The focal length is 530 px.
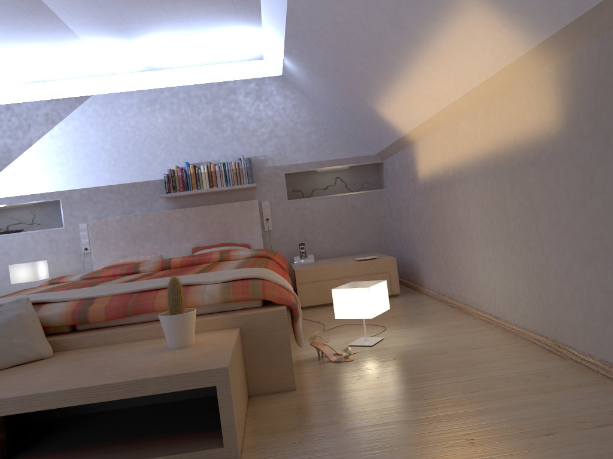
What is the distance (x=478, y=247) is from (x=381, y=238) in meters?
2.25

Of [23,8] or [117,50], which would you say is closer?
[23,8]

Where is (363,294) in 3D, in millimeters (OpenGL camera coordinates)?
(304, -352, -2851)

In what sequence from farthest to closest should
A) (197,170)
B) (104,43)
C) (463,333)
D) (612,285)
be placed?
(197,170) → (104,43) → (463,333) → (612,285)

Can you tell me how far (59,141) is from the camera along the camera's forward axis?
518 centimetres

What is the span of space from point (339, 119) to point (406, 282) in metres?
1.72

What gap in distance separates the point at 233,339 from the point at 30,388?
708 millimetres

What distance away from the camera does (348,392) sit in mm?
2193

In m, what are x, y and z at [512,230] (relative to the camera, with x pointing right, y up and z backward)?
(1.04, 0.00, -2.69)

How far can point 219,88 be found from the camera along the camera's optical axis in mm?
5276

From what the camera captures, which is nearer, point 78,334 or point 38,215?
point 78,334

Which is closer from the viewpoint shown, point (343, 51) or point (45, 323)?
point (45, 323)

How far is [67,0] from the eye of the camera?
354cm

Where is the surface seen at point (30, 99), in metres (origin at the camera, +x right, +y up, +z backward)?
(-2.68, 1.26, -5.16)

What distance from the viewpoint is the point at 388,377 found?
233 centimetres

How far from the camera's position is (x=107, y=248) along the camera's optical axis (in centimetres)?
512

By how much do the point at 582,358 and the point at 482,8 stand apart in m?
1.48

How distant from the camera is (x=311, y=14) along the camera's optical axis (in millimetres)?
3455

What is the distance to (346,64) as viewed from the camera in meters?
3.79

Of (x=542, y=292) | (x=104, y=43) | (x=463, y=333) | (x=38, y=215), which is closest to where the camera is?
(x=542, y=292)

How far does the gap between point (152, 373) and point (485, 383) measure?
50.3 inches

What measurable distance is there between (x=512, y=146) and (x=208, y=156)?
132 inches

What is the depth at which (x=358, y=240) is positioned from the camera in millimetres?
5379
